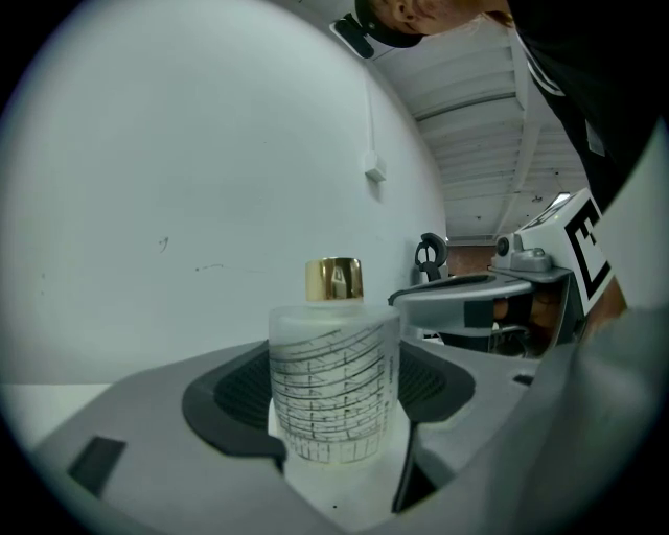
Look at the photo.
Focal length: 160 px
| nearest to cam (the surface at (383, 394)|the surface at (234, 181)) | The surface at (383, 394) |
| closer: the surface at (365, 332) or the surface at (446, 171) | The surface at (365, 332) |
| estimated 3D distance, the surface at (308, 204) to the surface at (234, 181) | 168 mm |
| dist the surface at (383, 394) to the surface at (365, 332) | 37 mm |
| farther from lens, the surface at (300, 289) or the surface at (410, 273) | The surface at (410, 273) |
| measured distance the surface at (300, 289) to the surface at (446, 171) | 2889 mm |
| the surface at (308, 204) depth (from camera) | 355 mm |
